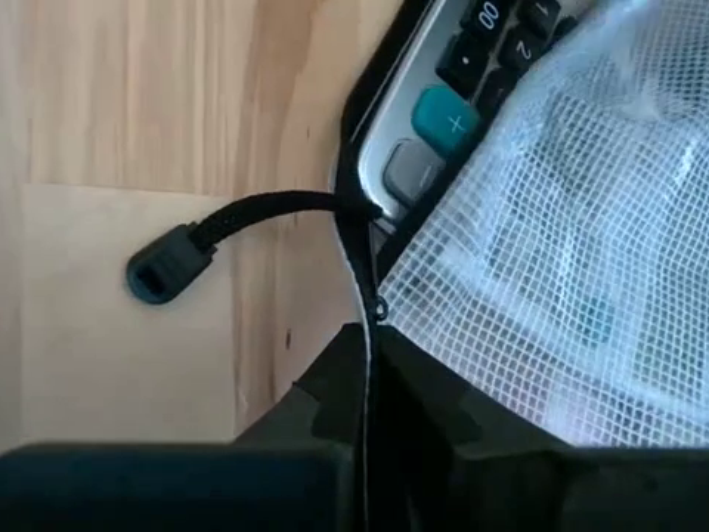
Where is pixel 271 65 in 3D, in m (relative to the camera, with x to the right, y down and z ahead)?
(-0.022, -0.052, 0.122)

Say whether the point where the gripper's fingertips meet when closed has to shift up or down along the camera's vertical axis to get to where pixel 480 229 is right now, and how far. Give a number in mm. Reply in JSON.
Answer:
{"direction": "up", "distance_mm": 29}

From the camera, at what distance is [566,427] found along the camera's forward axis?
0.469ft

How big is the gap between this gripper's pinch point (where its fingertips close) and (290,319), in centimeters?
2.1

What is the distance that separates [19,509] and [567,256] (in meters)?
0.15

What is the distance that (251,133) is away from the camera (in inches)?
4.59

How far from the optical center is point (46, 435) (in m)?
0.08

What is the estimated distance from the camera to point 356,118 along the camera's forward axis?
5.08 inches

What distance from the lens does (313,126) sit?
127 mm

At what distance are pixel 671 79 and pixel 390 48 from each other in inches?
4.02

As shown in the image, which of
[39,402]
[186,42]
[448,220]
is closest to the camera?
[39,402]

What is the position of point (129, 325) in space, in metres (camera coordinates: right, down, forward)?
(-0.045, 0.012, 0.092)

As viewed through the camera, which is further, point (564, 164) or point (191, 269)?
point (564, 164)

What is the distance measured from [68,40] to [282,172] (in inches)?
2.09

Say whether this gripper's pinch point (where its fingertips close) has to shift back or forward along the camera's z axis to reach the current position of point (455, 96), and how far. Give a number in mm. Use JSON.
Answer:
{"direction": "forward", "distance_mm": 25}

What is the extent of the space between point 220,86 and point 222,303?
0.05 meters

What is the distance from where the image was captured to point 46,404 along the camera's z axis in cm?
8.1

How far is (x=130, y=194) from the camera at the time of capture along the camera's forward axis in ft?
0.32

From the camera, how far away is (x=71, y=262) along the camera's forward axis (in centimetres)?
8.7

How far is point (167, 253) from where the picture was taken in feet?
0.32

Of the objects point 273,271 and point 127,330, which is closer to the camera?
point 127,330

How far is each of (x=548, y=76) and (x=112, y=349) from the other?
0.14 m

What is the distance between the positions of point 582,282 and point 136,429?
5.16 inches

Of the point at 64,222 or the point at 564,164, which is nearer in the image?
the point at 64,222

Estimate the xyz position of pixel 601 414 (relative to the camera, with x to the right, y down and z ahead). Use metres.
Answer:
(0.075, 0.045, 0.149)

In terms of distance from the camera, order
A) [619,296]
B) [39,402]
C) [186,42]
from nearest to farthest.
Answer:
[39,402], [186,42], [619,296]

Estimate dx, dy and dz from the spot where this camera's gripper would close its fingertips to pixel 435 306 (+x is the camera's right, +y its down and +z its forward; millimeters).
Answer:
(17, -8, 19)
